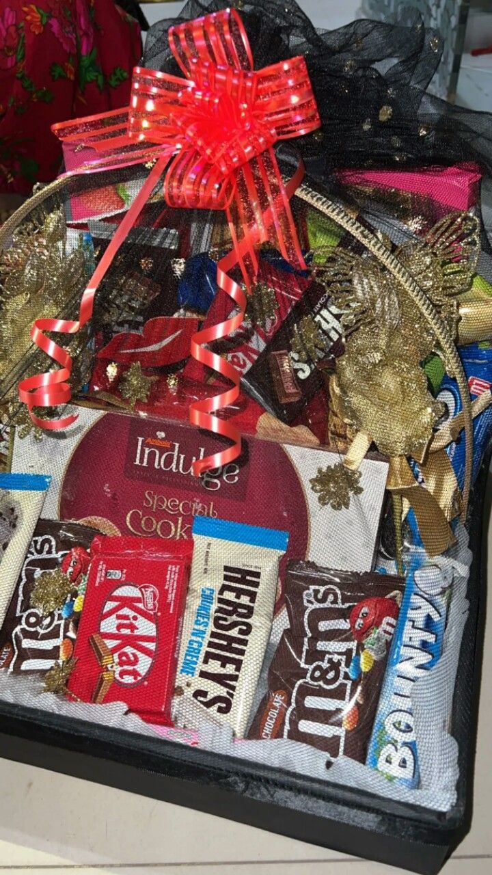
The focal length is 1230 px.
(1) How wide is the red candy wrapper at pixel (131, 625), for grasping purposes? Reply in plain English.
Solution: About 6.8 cm across.
(2) Depth estimate for the hershey's white wrapper at pixel (227, 622), please. Reply in plain English.
Solution: It's roughly 86.3 cm from the lens.
(3) Please tell me how long the dark chocolate packet at pixel (330, 660) is. Reply in plain English.
Solution: My estimate is 12.2 cm.
(4) How wide is the dark chocolate packet at pixel (330, 660), for grasping purposes? Reply in plain English.
Solution: About 7.4 cm across.
(5) I need the width of the hershey's white wrapper at pixel (227, 622). Reply in plain English.
Solution: About 6.1 cm across.
(6) Let me know the length of the red candy wrapper at pixel (131, 625). Reply in plain English.
Solution: Maybe 11.4 cm.
(7) The bounty blue wrapper at pixel (413, 653) from the hershey's white wrapper at pixel (227, 622), distance? Reply in plain English.
Solution: Around 13.2 cm.
(8) Which one's longer overall, the bounty blue wrapper at pixel (413, 653) or the hershey's white wrapper at pixel (227, 622)? Reply in plain English.
Solution: It'd be the bounty blue wrapper.
